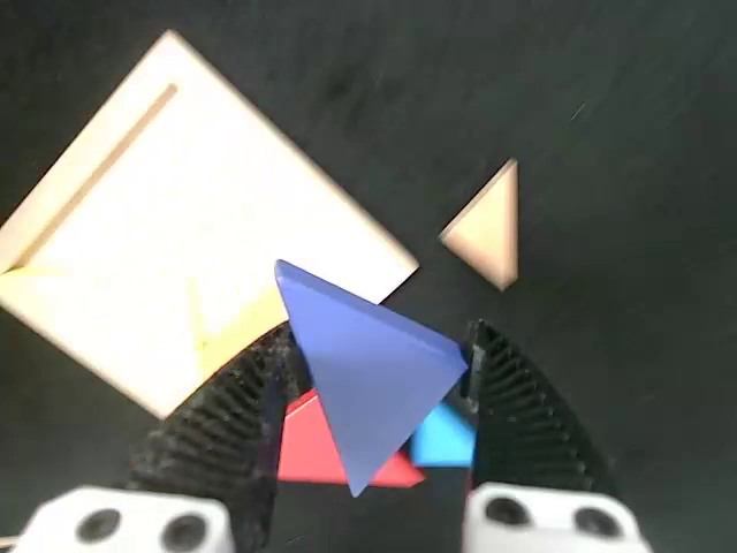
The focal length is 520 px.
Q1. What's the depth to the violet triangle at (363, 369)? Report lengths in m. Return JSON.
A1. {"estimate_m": 0.120}

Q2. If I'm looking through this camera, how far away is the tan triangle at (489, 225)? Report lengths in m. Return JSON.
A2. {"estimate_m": 0.211}

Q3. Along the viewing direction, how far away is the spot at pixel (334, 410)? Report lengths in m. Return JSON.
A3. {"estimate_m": 0.126}

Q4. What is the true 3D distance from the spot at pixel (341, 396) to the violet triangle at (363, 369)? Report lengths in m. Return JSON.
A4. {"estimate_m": 0.010}

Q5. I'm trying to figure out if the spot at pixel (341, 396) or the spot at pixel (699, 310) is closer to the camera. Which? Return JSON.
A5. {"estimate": "spot at pixel (341, 396)"}

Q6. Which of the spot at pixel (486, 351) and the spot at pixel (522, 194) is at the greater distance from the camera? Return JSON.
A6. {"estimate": "spot at pixel (522, 194)"}

